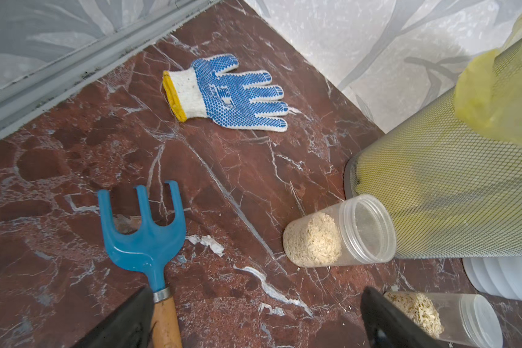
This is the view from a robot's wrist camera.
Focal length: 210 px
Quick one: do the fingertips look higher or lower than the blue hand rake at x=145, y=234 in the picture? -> Lower.
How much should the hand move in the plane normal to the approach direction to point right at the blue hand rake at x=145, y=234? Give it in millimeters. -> Left 110 mm, then down 44 mm.
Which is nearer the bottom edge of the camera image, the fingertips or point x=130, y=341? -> Point x=130, y=341.
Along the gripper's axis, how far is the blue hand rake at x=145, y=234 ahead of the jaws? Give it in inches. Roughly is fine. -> Roughly 4 in.
